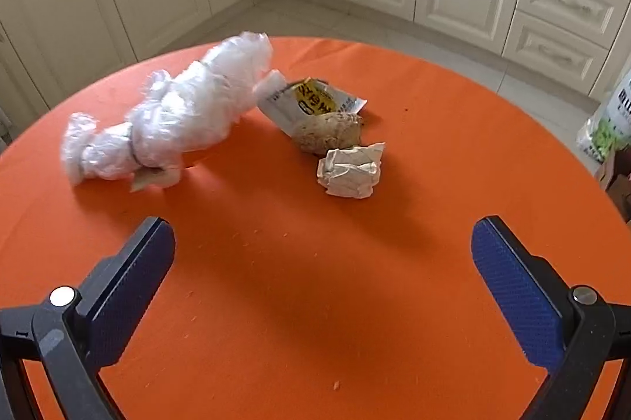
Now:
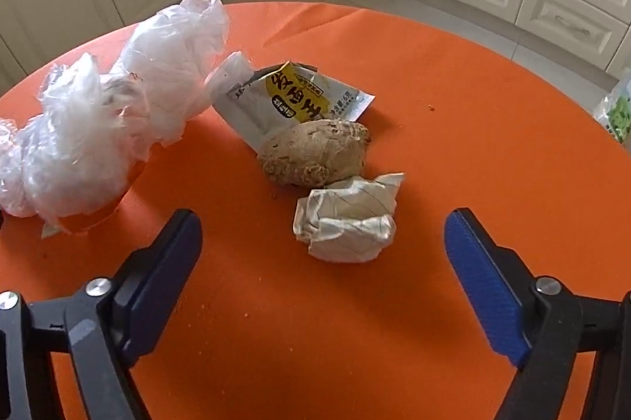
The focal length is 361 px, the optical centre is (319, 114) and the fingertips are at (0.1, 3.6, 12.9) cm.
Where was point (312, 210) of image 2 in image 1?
[329, 161]
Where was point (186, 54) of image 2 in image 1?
[244, 65]
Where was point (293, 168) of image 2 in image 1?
[316, 140]
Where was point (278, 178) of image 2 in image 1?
[306, 147]
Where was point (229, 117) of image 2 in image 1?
[269, 114]
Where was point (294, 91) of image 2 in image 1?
[313, 97]
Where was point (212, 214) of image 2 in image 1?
[259, 174]
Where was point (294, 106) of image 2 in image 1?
[313, 107]
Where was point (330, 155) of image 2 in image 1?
[339, 131]
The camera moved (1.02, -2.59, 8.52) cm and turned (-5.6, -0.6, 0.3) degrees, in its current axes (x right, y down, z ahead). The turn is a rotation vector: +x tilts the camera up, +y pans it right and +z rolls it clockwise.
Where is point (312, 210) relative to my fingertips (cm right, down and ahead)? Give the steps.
Same point in image 1: (329, 161)
Lens distortion: small
Without the rotation = (329, 161) rotated by (5.6, 0.6, -0.3) degrees = (333, 125)
Disparity in y = 125 − 210 = -85 px
Pixels from centre = 125 − 114 = 11 px
Depth = (focal length × move down − pixels from centre × move ahead) ÷ disparity = (361 × (-2.59) − 11 × 8.52) ÷ (-85) = (-934.99 − 93.72) ÷ (-85) = -1028.71 ÷ (-85) = 12.1 cm
Right of the camera = (x − centre x) × depth ÷ focal length = (312 − 319) × 12.1 ÷ 361 = -0.2 cm
Down from the camera = (y − centre y) × depth ÷ focal length = (210 − 114) × 12.1 ÷ 361 = 3.2 cm
From the fingertips = (right, down, depth) − fingertips = (-0.2, 3.2, 12.1) − (0.1, 3.6, 12.9) = (-0.3, -0.4, -0.8) cm
Is that point where the fingertips would close? yes
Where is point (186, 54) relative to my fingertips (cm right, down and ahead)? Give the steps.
Same point in image 1: (244, 65)
Lens distortion: too large to triangulate
Depth by eye ≈ 13.9 cm
Right of the camera ≈ -5.4 cm
Down from the camera ≈ -2.5 cm
From the fingertips = (right, down, depth) − fingertips = (-5.4, -2.5, 13.9) − (0.1, 3.6, 12.9) = (-5.5, -6.1, 1.0) cm
Is that point where the fingertips would close? no
